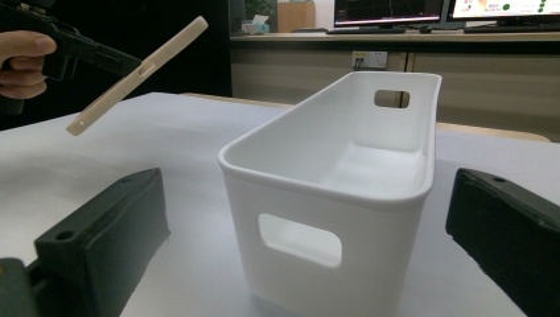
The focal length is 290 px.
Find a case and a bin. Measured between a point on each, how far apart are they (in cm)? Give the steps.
Case: at (136, 73), depth: about 26.7 cm
Bin: at (342, 178), depth: about 30.9 cm
Difference across the image: about 22.5 cm
Depth difference = 30.9 - 26.7 = 4.2 cm
Total distance = sqrt(difference across the image^2 + depth difference^2) = sqrt(22.5^2 + 4.2^2) = 22.9 cm
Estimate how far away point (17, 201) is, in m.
0.30
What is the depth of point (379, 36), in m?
1.32
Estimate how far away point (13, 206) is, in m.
0.29
